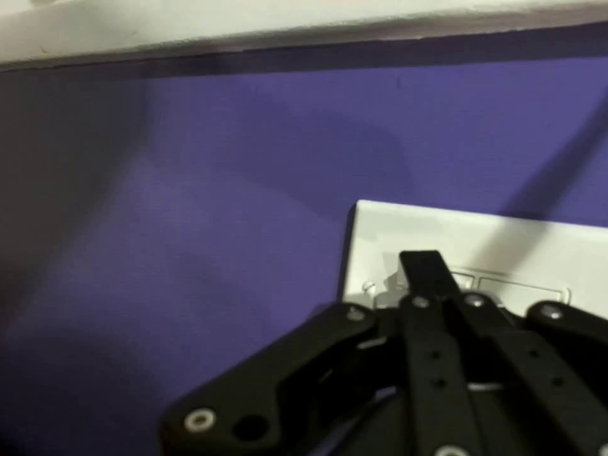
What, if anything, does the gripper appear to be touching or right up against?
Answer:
A white wall plate
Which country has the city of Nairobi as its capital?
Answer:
Kenya
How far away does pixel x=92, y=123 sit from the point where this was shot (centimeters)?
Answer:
33.9 centimetres
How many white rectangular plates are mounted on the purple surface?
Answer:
One
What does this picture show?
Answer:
A black mechanical gripper with metal screws is in front of a white plate on a purple surface, with a white ledge or strip along the top.
